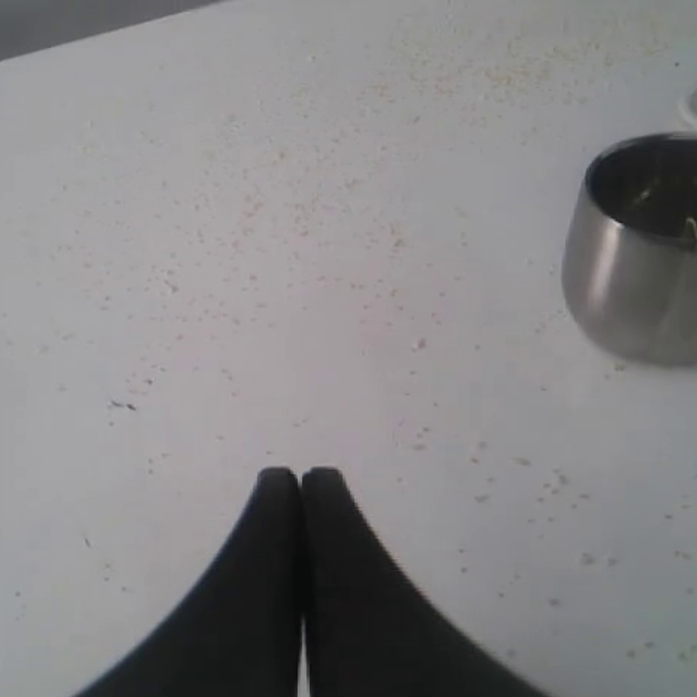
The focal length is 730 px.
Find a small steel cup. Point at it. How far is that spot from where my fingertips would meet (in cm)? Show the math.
Where the fingertips would meet: at (298, 522), depth ≈ 12.0 cm
Small steel cup: at (667, 246), depth ≈ 25.7 cm
Forward = object depth - fingertip depth = 25.7 - 12.0 = 13.7 cm
Right of the fingertips ≈ 12.9 cm
Down from the fingertips ≈ -5.9 cm
Straight-line distance = sqrt(forward^2 + right^2 + down^2) = sqrt(13.7^2 + 12.9^2 + (-5.9)^2) = 19.7 cm
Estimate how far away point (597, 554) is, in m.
0.259
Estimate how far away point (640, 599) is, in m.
0.246
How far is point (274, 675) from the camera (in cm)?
6.5
